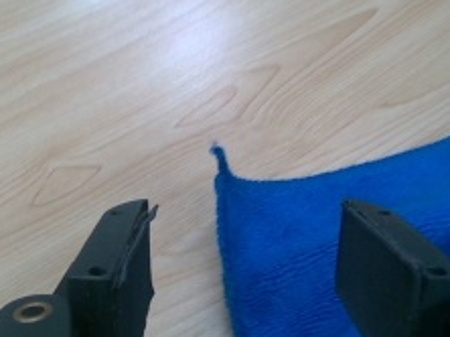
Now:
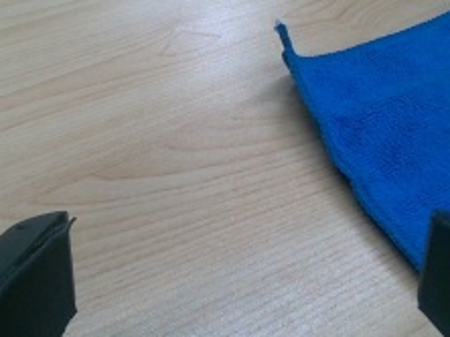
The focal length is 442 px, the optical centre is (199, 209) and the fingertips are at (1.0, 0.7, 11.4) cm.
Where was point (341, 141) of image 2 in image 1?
[248, 307]
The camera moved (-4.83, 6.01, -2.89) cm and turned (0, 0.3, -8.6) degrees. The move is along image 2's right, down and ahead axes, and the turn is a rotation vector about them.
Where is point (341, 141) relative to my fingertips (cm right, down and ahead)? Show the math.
Match in image 1: (248, 307)
Lens distortion: small
Without the rotation = (248, 307) rotated by (0, -0.3, 8.6) degrees = (230, 313)
Parallax in y = 313 - 141 = 172 px
Pixels from centre = 313 - 209 = 104 px
Depth = (focal length * move down - pixels from centre * move ahead) / parallax = (442 * 6.01 - 104 * (-2.89)) / 172 = (2656.42 - (-300.56)) / 172 = 2956.98 / 172 = 17.2 cm
Right of the camera = (x - centre x) * depth / focal length = (341 - 199) * 17.2 / 442 = 5.5 cm
Down from the camera = (y - centre y) * depth / focal length = (141 - 209) * 17.2 / 442 = -2.6 cm
Offset = (right, down, depth) - fingertips = (5.5, -2.6, 17.2) - (1.0, 0.7, 11.4) = (4.5, -3.3, 5.8) cm
If I closed now, would that point be between the fingertips? no
